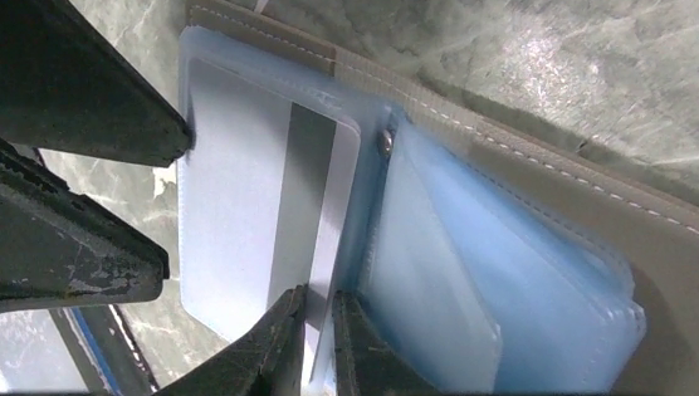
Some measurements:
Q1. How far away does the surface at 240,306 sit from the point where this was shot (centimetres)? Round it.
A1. The surface at 240,306 sits about 17 cm away.

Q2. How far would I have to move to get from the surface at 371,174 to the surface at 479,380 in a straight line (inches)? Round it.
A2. Best guess: 2 in.

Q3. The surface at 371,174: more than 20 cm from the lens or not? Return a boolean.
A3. false

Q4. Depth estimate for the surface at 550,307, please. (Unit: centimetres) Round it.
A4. It's 11 cm away.

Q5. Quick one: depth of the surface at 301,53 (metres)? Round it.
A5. 0.14 m.

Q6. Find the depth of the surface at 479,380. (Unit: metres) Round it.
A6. Around 0.12 m.

